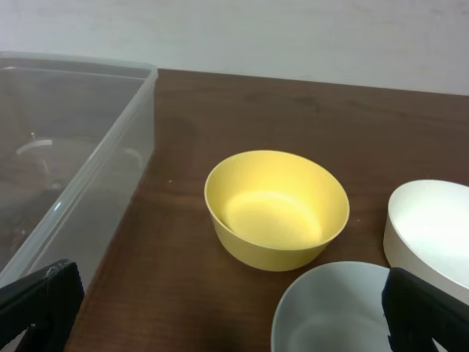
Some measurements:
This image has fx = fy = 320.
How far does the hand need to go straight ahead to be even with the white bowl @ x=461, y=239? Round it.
16 cm
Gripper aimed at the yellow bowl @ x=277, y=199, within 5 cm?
No
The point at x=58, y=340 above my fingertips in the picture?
No
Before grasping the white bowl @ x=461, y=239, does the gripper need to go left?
No
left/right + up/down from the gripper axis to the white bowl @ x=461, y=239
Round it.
Right 21 cm, then down 10 cm
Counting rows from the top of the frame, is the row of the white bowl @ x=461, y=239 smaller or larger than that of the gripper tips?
Smaller
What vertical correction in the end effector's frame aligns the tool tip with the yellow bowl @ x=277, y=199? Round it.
Down 8 cm
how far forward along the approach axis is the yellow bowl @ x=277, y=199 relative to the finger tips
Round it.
21 cm
